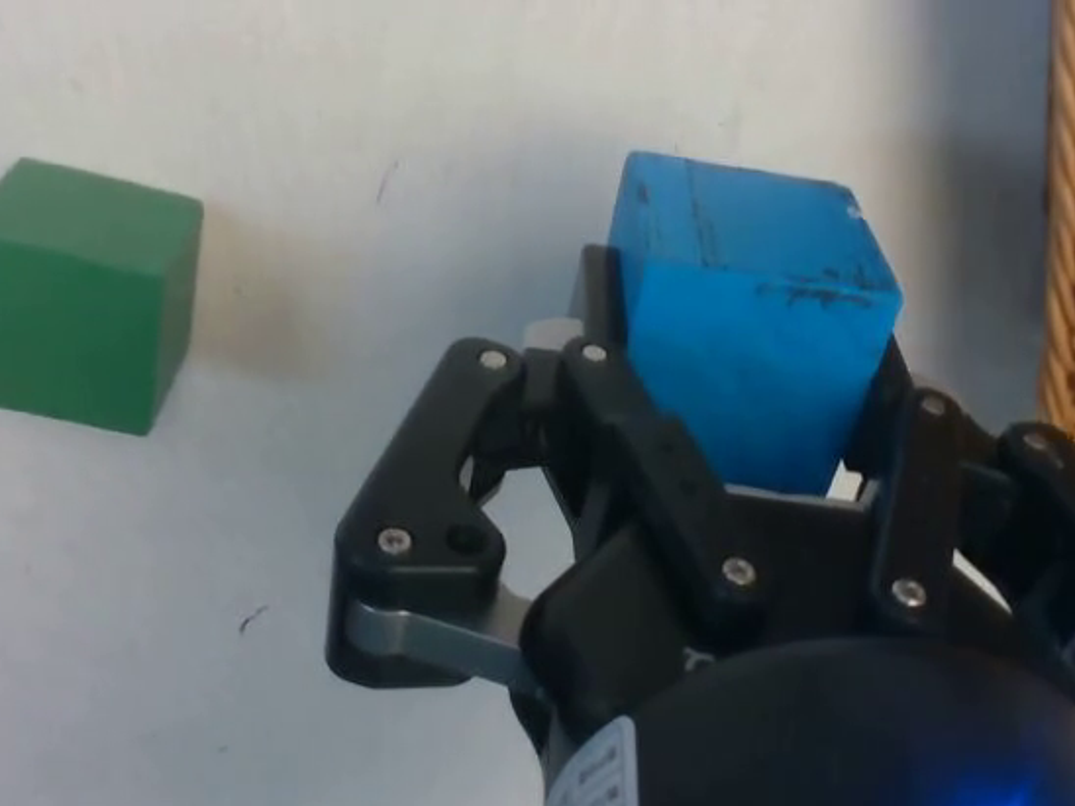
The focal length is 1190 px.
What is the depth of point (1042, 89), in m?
0.33
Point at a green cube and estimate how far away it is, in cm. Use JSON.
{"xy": [77, 263], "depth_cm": 29.5}
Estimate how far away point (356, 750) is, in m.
0.47
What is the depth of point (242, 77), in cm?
32.0
